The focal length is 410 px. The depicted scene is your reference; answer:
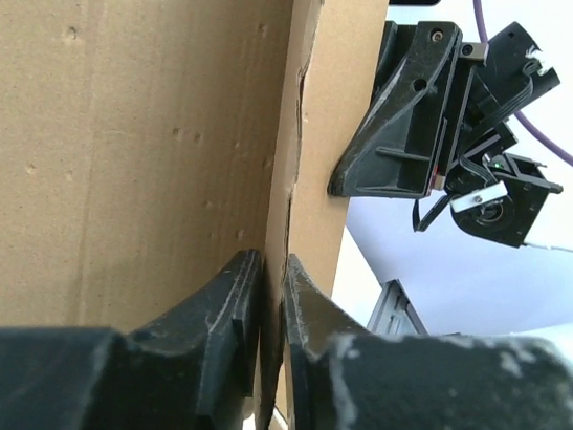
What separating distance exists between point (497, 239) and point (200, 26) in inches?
10.73

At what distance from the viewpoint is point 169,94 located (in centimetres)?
14.3

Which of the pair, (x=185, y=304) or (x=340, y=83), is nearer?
(x=185, y=304)

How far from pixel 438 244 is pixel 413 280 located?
0.275 feet

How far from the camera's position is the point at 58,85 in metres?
0.126

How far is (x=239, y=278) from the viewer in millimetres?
112

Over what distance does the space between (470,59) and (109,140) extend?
20.4 cm

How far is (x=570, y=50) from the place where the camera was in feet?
1.839

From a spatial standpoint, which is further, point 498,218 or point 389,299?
point 389,299

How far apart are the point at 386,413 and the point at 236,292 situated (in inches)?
2.92

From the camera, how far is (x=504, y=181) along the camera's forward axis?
0.303m

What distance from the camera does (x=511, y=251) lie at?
2.213 ft

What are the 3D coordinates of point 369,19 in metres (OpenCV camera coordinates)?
(0.040, -0.095, 0.197)

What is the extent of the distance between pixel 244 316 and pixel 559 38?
0.660m

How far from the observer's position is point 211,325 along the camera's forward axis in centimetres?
8.0

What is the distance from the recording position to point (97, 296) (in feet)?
0.485

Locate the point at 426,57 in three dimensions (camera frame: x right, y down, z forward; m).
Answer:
(0.077, -0.087, 0.225)

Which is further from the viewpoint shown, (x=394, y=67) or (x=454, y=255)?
(x=454, y=255)

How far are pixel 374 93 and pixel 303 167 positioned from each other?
0.077m

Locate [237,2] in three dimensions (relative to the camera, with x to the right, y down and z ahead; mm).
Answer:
(-18, -78, 149)

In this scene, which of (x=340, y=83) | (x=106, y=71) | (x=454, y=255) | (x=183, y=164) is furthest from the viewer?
(x=454, y=255)

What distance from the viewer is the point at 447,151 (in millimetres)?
249

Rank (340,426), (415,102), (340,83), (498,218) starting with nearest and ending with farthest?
(340,426)
(340,83)
(415,102)
(498,218)
